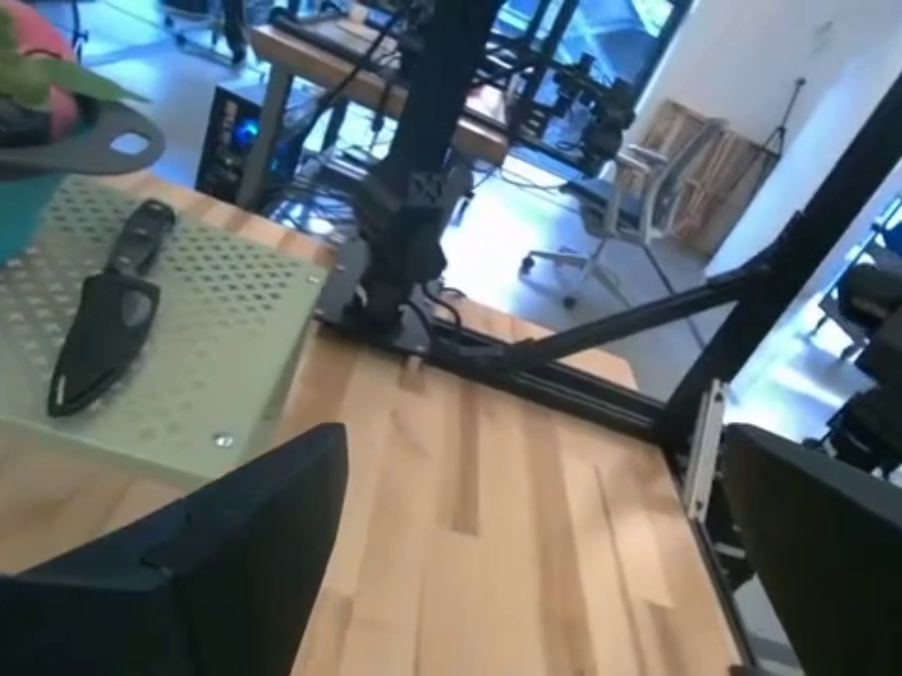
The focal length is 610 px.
Question: Is the black knife on the left or right of the gripper as seen in the photo?
Answer: left

Question: how far is the black knife in front of gripper along the direction its pointing
Measure in inches. A rough figure will do. Leave out the unit.
Answer: 7

